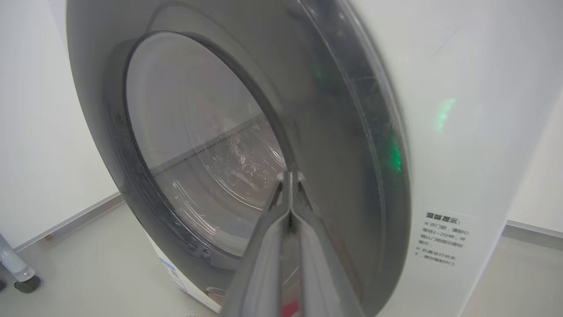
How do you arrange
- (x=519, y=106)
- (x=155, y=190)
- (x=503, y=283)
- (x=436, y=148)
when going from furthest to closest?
(x=503, y=283), (x=155, y=190), (x=436, y=148), (x=519, y=106)

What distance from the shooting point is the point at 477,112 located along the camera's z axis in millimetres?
107

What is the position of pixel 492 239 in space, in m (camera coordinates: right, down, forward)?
(0.129, 0.051, 0.126)

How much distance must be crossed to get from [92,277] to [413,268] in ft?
2.815

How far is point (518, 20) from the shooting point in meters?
0.087

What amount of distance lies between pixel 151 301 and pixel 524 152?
2.499 ft

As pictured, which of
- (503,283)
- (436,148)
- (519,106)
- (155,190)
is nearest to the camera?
(519,106)

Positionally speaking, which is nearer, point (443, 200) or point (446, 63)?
point (446, 63)

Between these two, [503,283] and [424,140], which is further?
[503,283]

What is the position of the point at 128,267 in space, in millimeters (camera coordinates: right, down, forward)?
(-471, 344, 656)

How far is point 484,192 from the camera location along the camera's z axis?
0.390ft

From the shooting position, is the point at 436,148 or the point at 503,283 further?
the point at 503,283

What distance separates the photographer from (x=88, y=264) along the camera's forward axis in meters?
0.662

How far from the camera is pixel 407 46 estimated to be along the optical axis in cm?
11.2

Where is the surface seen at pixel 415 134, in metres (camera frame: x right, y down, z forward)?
(0.079, -0.013, 0.126)

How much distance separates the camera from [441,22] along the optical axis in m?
0.101

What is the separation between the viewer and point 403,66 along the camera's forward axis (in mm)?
116

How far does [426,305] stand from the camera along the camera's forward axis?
0.552ft

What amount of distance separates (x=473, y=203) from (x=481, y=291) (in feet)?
2.338

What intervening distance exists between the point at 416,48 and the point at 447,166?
0.069m

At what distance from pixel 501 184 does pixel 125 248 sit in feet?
3.069

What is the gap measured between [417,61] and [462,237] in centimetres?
11.3

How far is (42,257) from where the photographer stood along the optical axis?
680 mm
